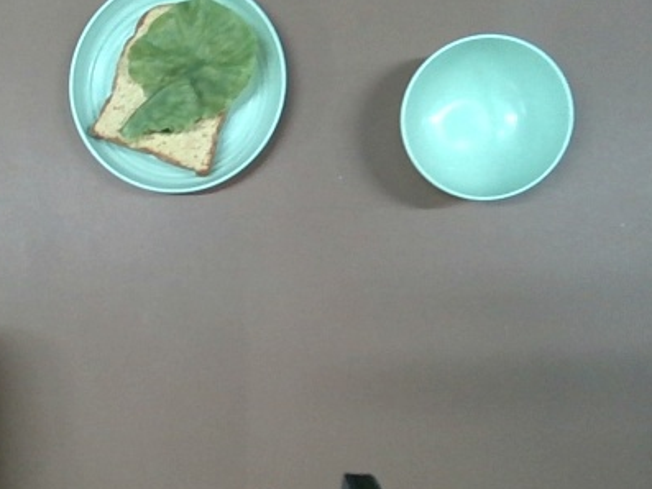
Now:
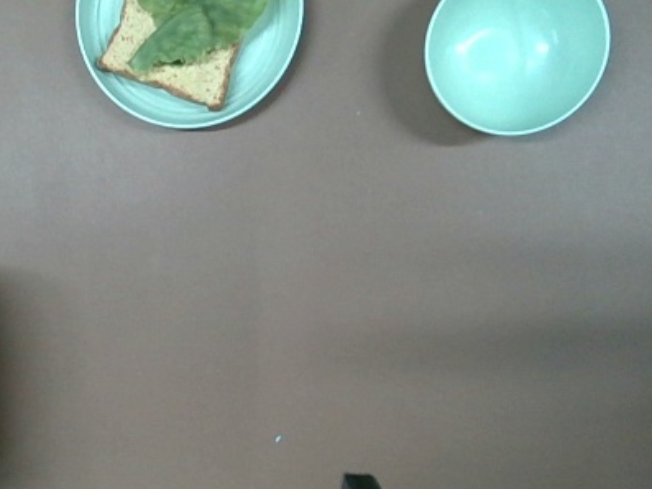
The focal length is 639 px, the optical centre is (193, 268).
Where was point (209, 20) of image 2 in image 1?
[196, 91]
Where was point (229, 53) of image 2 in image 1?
[215, 121]
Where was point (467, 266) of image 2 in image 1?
[448, 324]
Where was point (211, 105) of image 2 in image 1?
[198, 171]
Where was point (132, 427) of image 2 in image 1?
[122, 486]
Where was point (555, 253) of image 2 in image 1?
[533, 311]
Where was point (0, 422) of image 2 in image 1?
out of view
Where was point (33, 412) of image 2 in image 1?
[23, 471]
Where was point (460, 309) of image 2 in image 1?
[443, 366]
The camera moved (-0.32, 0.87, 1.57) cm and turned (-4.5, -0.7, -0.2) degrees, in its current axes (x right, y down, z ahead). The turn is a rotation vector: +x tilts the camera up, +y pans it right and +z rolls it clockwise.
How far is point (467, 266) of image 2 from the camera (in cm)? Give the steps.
Match in image 1: (448, 324)
Lens distortion: small
Corrected for the turn = (448, 324) rotated by (4.5, 0.7, 0.2) degrees = (456, 275)
Parallax in x = 456 − 467 = -11 px
Pixels from centre = 456 − 193 = 263 px
Depth = (focal length × move right − pixels from centre × move ahead) ÷ parallax = (639 × (-0.32) − 263 × 1.57) ÷ (-11) = (-204.48 − 412.91) ÷ (-11) = -617.39 ÷ (-11) = 56.1 cm
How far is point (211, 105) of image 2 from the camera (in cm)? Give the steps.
Match in image 1: (198, 171)
Lens distortion: small
Corrected for the turn = (198, 171) rotated by (4.5, 0.7, 0.2) degrees = (206, 119)
Parallax in y = 119 − 105 = 14 px
Pixels from centre = 119 − 268 = -149 px
Depth = (focal length × move down − pixels from centre × move ahead) ÷ parallax = (639 × 0.87 − (-149) × 1.57) ÷ 14 = (555.93 − (-233.93)) ÷ 14 = 789.86 ÷ 14 = 56.4 cm
